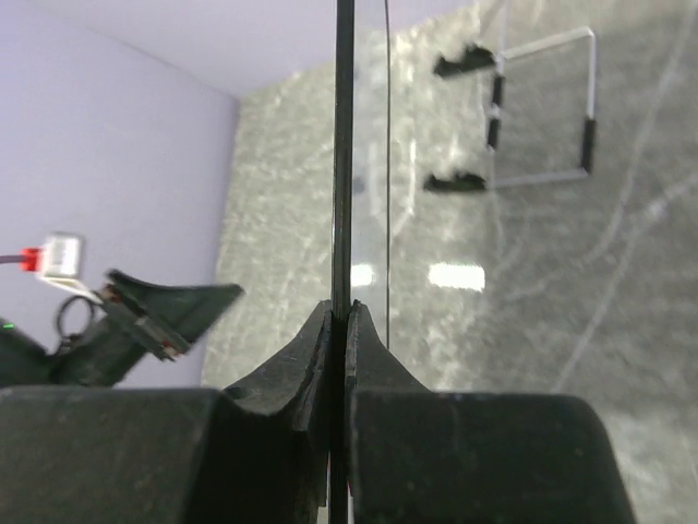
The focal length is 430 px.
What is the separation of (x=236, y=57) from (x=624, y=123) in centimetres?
62.9

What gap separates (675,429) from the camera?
337 millimetres

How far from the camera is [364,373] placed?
0.085 metres

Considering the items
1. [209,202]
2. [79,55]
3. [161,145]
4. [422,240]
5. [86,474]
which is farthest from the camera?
[209,202]

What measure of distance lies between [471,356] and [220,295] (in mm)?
272

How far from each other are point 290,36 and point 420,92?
0.810 ft

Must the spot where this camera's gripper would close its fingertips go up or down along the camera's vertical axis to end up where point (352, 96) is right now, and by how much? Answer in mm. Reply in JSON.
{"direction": "up", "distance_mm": 68}

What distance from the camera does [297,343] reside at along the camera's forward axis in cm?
10.4

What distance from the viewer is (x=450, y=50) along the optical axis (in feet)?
1.762

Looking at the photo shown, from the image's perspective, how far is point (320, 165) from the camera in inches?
26.91

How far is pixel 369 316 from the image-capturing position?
0.420 ft

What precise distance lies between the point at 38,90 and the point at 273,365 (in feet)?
2.668

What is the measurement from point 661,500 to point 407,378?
38.2 cm

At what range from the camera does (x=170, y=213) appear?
0.824m

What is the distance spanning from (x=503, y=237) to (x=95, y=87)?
717 millimetres

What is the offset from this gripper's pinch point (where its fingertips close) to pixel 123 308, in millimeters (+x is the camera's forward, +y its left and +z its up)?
(234, 206, -25)

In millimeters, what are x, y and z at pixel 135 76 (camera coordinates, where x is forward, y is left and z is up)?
(772, 404, 333)

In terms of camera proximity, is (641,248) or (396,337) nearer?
(641,248)

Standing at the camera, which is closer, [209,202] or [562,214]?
[562,214]

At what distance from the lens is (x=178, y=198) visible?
83.3 cm

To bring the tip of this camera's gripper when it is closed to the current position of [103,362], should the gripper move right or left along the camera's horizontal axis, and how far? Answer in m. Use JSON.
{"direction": "left", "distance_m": 0.226}

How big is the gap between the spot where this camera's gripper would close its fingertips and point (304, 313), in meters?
0.520

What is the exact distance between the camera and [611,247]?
1.263 ft

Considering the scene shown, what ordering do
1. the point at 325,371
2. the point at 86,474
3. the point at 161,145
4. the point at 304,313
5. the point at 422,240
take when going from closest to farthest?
1. the point at 86,474
2. the point at 325,371
3. the point at 422,240
4. the point at 304,313
5. the point at 161,145

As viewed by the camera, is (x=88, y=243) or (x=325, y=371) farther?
(x=88, y=243)

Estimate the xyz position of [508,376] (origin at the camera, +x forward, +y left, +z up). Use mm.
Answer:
(433, -154, -118)

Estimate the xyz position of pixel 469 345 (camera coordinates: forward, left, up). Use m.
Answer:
(0.467, -0.122, -0.094)
